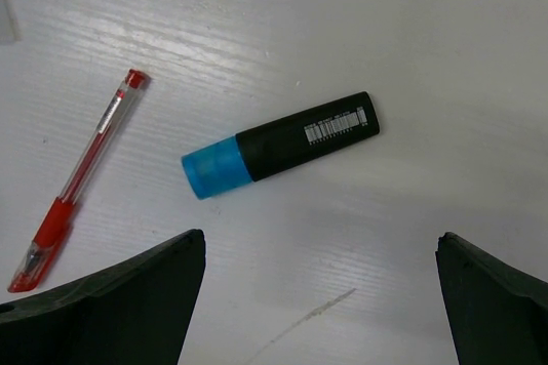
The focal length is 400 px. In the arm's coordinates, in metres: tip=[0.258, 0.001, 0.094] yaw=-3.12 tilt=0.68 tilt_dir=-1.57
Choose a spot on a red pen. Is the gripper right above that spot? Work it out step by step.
Red pen: pixel (51, 235)
Spot straight below the gripper: (323, 195)
Offset right in the image ≈ -0.155 m
Offset up in the image ≈ -0.022 m
Image right, in the arm's axes = (cos(yaw), sin(yaw)) = (cos(-3.12), sin(-3.12)) = (-1.000, -0.022)
Image up, in the arm's axes = (-sin(yaw), cos(yaw)) = (0.022, -1.000)
Move = offset right × image right + offset up × image up = -0.155 × (-1.000, -0.022) + (-0.022) × (0.022, -1.000) = (0.155, 0.025) m
Goal = tip + move = (0.258, 0.001) + (0.155, 0.025) = (0.413, 0.026) m
Length of the move = √(0.155² + 0.025²) = 0.157 m
Lined up (within 0.02 m)? 0.157 ≥ 0.02, so no
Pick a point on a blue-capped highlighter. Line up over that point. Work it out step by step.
Blue-capped highlighter: pixel (277, 146)
Spot straight below the gripper: (323, 195)
Offset right in the image ≈ -0.023 m
Offset up in the image ≈ 0.029 m
Image right, in the arm's axes = (cos(yaw), sin(yaw)) = (cos(-3.12), sin(-3.12)) = (-1.000, -0.022)
Image up, in the arm's axes = (-sin(yaw), cos(yaw)) = (0.022, -1.000)
Move = offset right × image right + offset up × image up = -0.023 × (-1.000, -0.022) + 0.029 × (0.022, -1.000) = (0.024, -0.028) m
Goal = tip + move = (0.258, 0.001) + (0.024, -0.028) = (0.282, -0.027) m
Length of the move = √(0.024² + (-0.028)²) = 0.037 m
Already lined up (within 0.02 m)? 0.037 ≥ 0.02, so no
